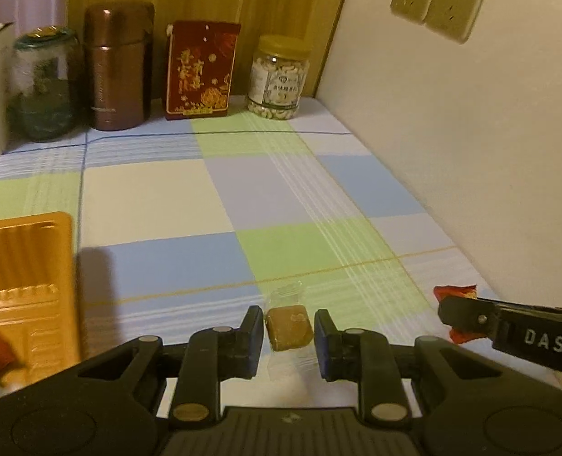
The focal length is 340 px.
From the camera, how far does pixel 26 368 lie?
0.20m

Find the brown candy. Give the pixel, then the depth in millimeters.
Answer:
(289, 327), 142 millimeters

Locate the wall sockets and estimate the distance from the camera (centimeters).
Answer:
(436, 3), 38.0 centimeters

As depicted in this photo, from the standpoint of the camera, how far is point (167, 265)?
31.8 cm

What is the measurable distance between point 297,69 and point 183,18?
0.22 meters

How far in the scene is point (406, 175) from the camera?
0.52 metres

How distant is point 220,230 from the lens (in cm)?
36.8

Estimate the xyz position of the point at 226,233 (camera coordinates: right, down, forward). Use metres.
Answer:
(-0.059, 0.006, 0.365)

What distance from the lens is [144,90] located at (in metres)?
0.47

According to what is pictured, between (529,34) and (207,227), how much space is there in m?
0.45

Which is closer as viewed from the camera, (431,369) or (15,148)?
(431,369)

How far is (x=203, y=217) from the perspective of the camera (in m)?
0.38

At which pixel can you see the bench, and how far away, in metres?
(154,201), 0.379 metres

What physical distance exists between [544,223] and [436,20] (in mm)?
322

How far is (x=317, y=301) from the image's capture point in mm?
325

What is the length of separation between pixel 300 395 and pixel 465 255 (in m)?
0.32

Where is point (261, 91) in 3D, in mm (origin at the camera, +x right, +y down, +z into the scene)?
(-35, -237, 556)

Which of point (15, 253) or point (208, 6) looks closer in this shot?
point (15, 253)

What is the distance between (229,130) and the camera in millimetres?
530

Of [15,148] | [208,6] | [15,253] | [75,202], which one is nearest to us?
[15,253]

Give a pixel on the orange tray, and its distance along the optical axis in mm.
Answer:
(4, 273), 238 mm
